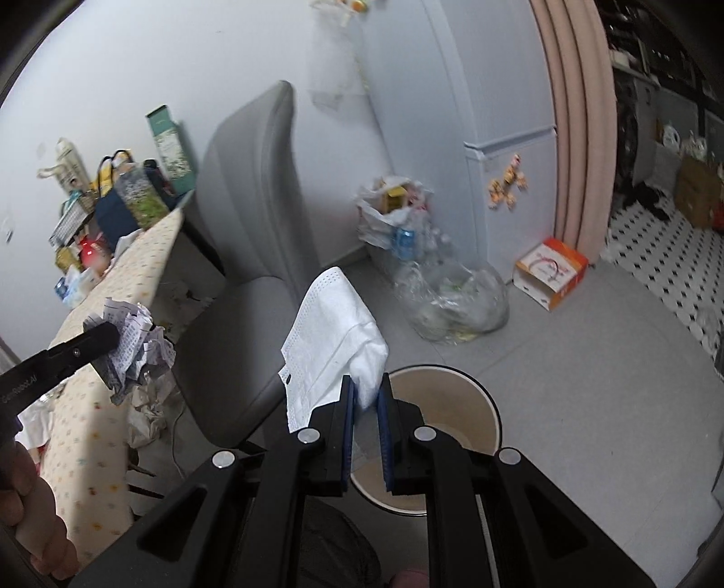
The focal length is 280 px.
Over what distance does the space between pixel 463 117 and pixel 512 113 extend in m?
0.174

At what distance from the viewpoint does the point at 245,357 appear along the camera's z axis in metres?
0.561

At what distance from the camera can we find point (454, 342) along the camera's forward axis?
922 mm

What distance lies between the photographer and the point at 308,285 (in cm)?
48.4

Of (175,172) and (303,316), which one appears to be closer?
(303,316)

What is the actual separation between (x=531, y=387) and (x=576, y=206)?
69.8 centimetres

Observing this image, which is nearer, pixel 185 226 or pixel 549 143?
pixel 549 143

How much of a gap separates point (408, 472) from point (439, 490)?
0.013m

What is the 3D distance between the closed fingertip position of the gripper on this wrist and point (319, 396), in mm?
28

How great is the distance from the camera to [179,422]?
1074mm

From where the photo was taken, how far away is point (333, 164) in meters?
1.032

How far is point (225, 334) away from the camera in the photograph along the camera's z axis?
0.635 m

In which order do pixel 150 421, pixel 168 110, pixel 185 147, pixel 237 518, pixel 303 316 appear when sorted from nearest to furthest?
pixel 237 518, pixel 303 316, pixel 168 110, pixel 185 147, pixel 150 421

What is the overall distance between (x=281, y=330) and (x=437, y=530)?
0.570 meters

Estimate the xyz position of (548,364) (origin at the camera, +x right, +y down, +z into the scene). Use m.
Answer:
(0.607, 0.177, 0.746)

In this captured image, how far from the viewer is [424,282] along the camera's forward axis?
0.840 metres

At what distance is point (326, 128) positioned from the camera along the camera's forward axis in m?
0.924

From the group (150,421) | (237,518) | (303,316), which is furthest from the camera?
(150,421)

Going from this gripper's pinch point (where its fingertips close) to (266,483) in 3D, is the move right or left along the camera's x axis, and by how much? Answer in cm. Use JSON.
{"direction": "left", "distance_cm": 2.4}

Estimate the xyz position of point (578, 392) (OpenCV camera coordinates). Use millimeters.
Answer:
(675, 257, 645)

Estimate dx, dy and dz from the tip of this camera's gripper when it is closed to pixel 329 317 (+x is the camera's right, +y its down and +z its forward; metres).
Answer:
(-0.018, -0.033, 0.014)

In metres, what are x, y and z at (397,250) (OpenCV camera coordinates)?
(0.123, -0.206, 0.936)

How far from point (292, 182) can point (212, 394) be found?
0.458 meters

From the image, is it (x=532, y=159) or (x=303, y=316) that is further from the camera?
(x=532, y=159)

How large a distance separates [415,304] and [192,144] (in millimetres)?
1001

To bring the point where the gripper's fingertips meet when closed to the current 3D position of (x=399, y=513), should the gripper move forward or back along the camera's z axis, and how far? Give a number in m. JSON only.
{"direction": "forward", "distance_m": 0.174}

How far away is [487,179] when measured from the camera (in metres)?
0.664
